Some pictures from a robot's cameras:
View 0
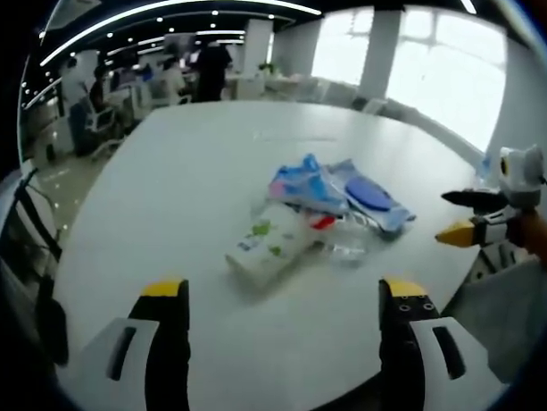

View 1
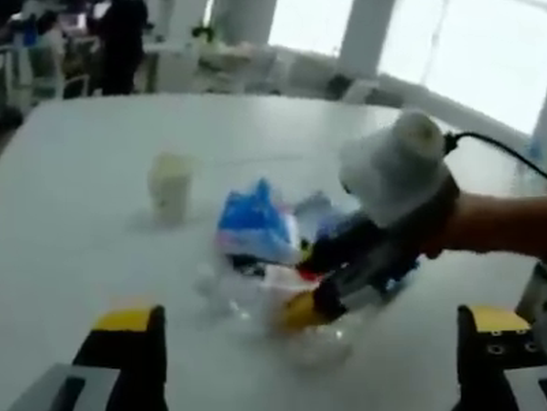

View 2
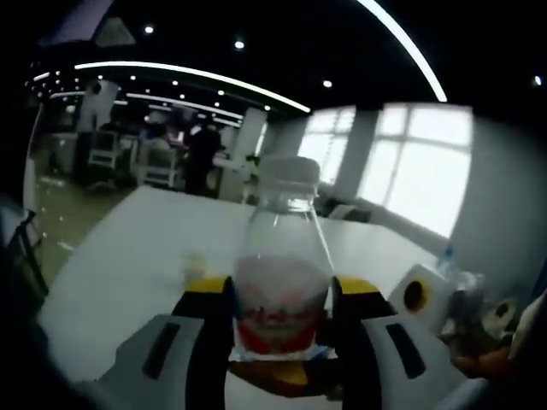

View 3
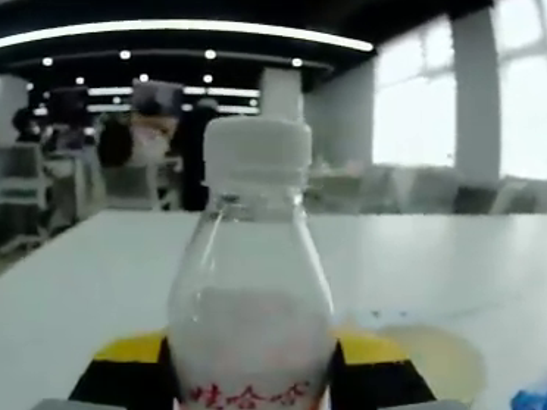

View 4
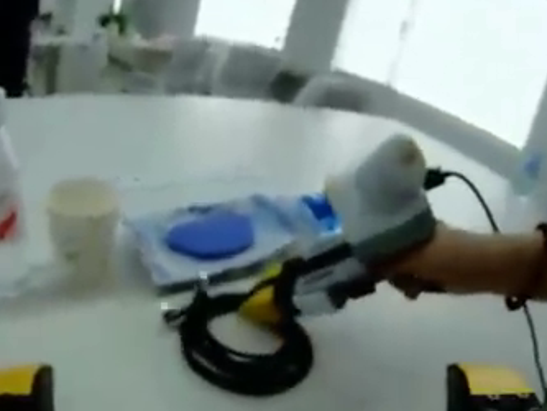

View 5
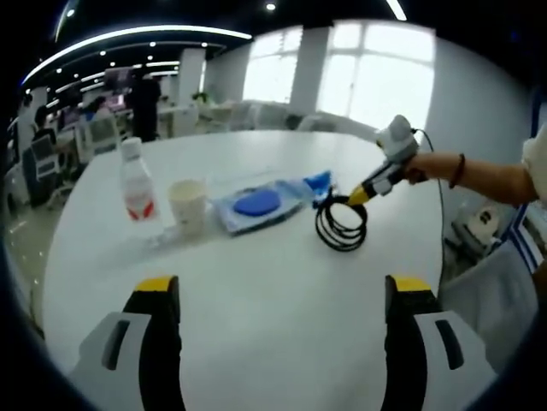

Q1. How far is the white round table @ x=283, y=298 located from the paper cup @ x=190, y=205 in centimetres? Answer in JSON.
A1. {"value_cm": 19}

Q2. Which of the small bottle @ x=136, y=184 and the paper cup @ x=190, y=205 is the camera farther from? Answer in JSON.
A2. {"value": "paper cup"}

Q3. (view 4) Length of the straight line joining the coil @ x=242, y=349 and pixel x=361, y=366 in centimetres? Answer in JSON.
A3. {"value_cm": 11}

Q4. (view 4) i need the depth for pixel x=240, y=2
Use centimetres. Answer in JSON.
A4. {"value_cm": 353}

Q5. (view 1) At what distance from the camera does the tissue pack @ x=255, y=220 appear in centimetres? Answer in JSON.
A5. {"value_cm": 36}

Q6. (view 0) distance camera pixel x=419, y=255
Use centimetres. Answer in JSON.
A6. {"value_cm": 25}

